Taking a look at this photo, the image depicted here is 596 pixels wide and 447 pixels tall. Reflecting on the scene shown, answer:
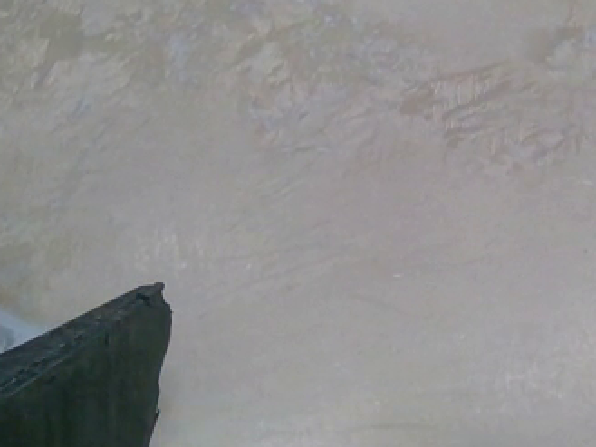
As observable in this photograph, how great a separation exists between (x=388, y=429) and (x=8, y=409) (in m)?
0.27

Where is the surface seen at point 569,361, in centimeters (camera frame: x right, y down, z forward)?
(12.5, 6.4, 34.5)

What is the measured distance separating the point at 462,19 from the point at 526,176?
0.10 m

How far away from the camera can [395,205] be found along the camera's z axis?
0.38 meters

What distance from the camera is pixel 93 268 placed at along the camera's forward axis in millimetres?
395

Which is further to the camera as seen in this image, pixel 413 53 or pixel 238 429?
pixel 413 53

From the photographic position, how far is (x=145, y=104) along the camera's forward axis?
1.365 feet

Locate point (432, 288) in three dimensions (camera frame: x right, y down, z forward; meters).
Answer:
(0.064, 0.031, 0.365)

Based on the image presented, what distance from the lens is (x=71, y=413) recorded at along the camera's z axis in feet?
0.38

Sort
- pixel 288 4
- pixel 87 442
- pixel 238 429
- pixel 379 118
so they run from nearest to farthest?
pixel 87 442
pixel 238 429
pixel 379 118
pixel 288 4

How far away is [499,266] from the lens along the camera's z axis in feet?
1.19

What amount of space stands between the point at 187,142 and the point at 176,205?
33 millimetres

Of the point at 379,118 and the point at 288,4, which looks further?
the point at 288,4

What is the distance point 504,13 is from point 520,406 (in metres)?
0.20

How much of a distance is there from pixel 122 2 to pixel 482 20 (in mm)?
194

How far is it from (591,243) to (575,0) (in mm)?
136

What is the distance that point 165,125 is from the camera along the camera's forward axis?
1.348 ft

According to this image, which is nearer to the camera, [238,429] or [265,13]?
[238,429]

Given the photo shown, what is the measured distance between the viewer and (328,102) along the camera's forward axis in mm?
400

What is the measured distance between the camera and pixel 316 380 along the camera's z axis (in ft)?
1.19

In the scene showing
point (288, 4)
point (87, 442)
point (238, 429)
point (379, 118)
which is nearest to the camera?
point (87, 442)

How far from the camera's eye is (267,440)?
0.36 meters

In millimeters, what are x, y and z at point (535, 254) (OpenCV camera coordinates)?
(114, 15, 361)
